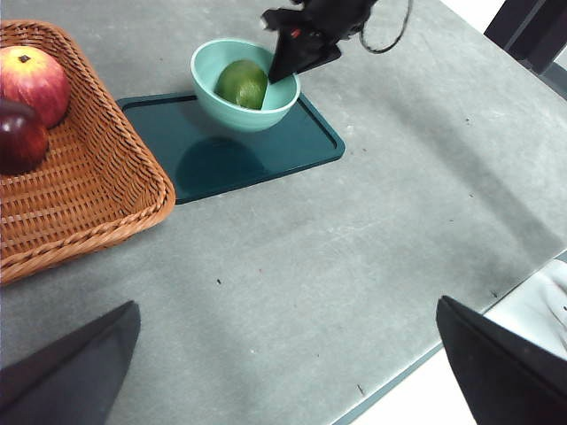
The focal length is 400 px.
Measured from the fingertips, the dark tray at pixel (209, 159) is 366 mm away.
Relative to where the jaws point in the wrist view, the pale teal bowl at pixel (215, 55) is 78 mm up.
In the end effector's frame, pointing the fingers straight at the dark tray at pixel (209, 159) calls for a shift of 94 mm left and 34 mm down.
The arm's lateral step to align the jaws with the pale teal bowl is 87 mm left.
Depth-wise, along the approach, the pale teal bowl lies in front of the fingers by 396 mm.
